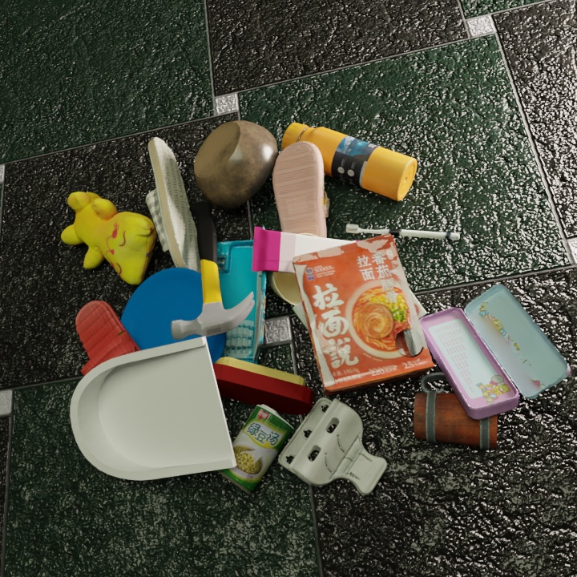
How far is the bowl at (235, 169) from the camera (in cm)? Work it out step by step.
Edges: (235, 120), (235, 208)
Actual size ≈ 15.5 cm
Apparent size = 208 − 120 = 88 px
Focal length ≈ 740 px
Depth = focal length × actual size ÷ apparent size = 740 × 15.5 ÷ 88 = 130.3 cm
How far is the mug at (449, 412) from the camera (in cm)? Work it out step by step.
Edges: (413, 417), (497, 417)
Actual size ≈ 12.2 cm
Apparent size = 497 − 413 = 84 px
Depth = focal length × actual size ÷ apparent size = 740 × 12.2 ÷ 84 = 107.5 cm
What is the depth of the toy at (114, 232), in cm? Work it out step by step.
Edges: (62, 230), (149, 261)
Actual size ≈ 16.6 cm
Apparent size = √((149 − 62)² + (261 − 230)²) = 92 px
Depth = focal length × actual size ÷ apparent size = 740 × 16.6 ÷ 92 = 133.5 cm
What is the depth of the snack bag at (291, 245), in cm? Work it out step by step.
Edges: (254, 232), (354, 241)
Actual size ≈ 16.0 cm
Apparent size = √((354 − 254)² + (241 − 232)²) = 100 px
Depth = focal length × actual size ÷ apparent size = 740 × 16.0 ÷ 100 = 118.4 cm
